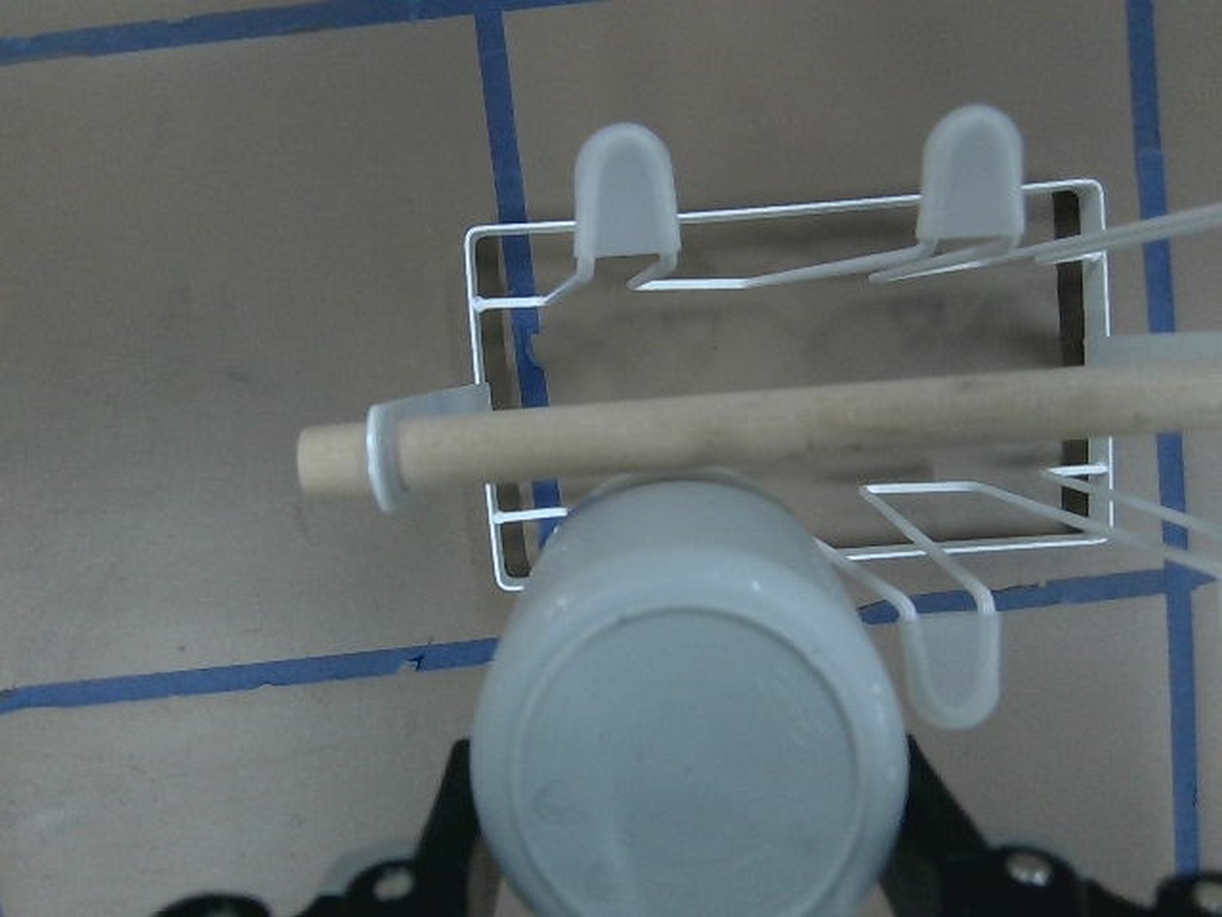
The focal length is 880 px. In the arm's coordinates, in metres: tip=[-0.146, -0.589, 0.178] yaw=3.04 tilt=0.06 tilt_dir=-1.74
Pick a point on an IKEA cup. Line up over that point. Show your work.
IKEA cup: at (688, 709)
Going straight down, the gripper lands at: (681, 785)
Gap right in the picture: about 0.000 m
Gap up in the picture: about 0.021 m
Picture right, in the arm's axes = (cos(yaw), sin(yaw)) = (cos(3.04), sin(3.04)) = (-0.995, 0.101)
Picture up, in the arm's axes = (-sin(yaw), cos(yaw)) = (-0.101, -0.995)
Move = gap right * picture right + gap up * picture up = 0.000 * (-0.995, 0.101) + 0.021 * (-0.101, -0.995) = (-0.002, -0.021) m
Goal = tip + move = (-0.146, -0.589) + (-0.002, -0.021) = (-0.148, -0.610) m
Length of the move = sqrt((-0.002)^2 + (-0.021)^2) = 0.021 m
Lined up before moving (within 0.02 m)? 0.021 >= 0.02, so no
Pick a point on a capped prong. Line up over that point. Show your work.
Capped prong: at (948, 669)
Going straight down, the gripper lands at: (681, 785)
Gap right in the picture: about 0.057 m
Gap up in the picture: about 0.014 m
Picture right, in the arm's axes = (cos(yaw), sin(yaw)) = (cos(3.04), sin(3.04)) = (-0.995, 0.101)
Picture up, in the arm's axes = (-sin(yaw), cos(yaw)) = (-0.101, -0.995)
Move = gap right * picture right + gap up * picture up = 0.057 * (-0.995, 0.101) + 0.014 * (-0.101, -0.995) = (-0.058, -0.008) m
Goal = tip + move = (-0.146, -0.589) + (-0.058, -0.008) = (-0.204, -0.597) m
Length of the move = sqrt((-0.058)^2 + (-0.008)^2) = 0.059 m
Lined up before moving (within 0.02 m)? 0.059 >= 0.02, so no
